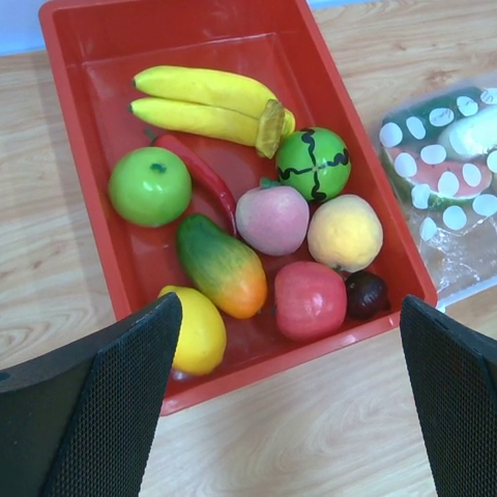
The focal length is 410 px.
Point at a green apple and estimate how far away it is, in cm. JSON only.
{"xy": [151, 180], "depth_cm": 38.4}
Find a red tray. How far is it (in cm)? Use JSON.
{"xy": [100, 40], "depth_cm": 46.7}
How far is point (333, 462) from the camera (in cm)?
41.3
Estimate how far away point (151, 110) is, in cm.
42.9
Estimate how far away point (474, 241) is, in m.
0.501
